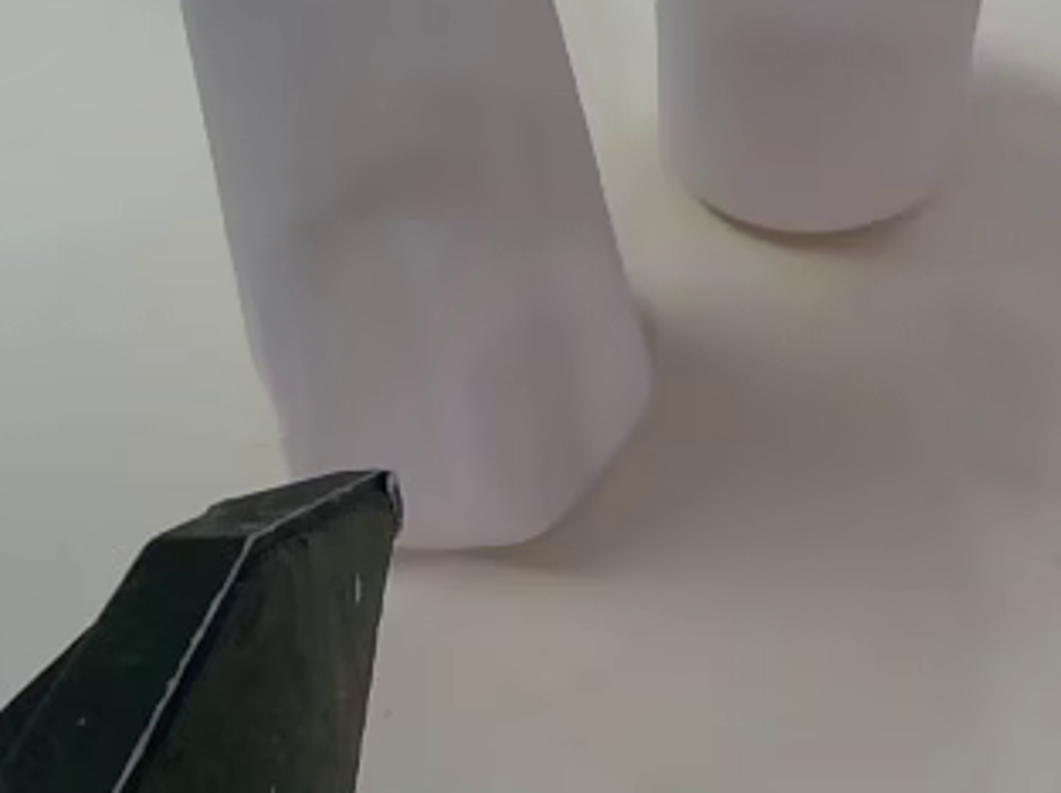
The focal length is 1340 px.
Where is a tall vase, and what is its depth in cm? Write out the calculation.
Location: (442, 316)
Edge pixels: (217, 174), (570, 80)
Apparent size = sqrt((570 - 217)^2 + (174 - 80)^2) = 365 px
Real size ≈ 5.5 cm
Depth = focal length * real size / apparent size = 1340 * 5.5 / 365 = 20.2 cm
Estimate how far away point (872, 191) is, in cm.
30.5
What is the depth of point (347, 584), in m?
0.093
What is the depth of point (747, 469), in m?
0.275
